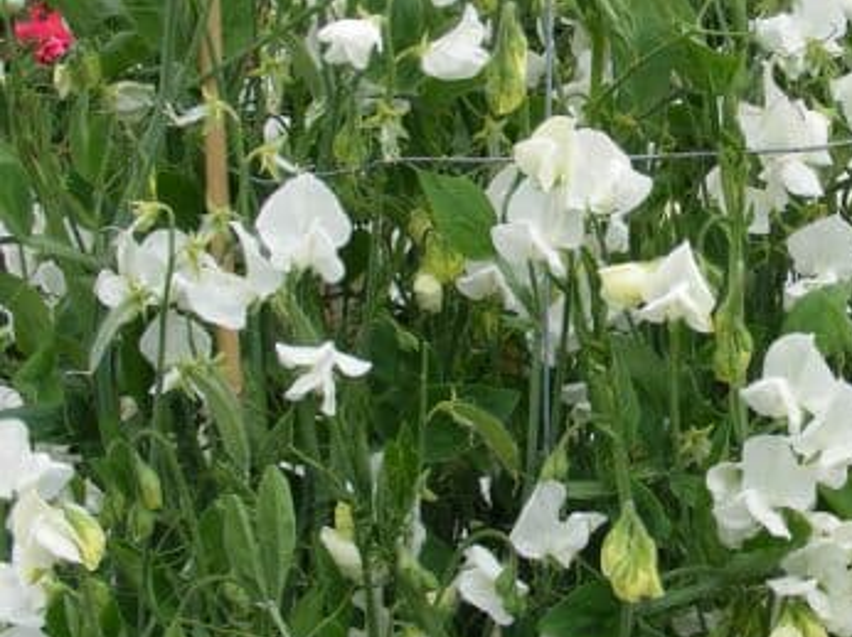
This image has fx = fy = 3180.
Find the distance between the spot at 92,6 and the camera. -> 150 cm
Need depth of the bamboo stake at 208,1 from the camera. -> 139 cm
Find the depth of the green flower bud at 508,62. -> 133 cm
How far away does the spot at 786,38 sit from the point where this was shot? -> 143 cm
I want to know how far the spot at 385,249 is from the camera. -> 146 cm
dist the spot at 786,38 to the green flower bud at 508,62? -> 16 cm
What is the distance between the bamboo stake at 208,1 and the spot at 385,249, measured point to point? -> 15 cm
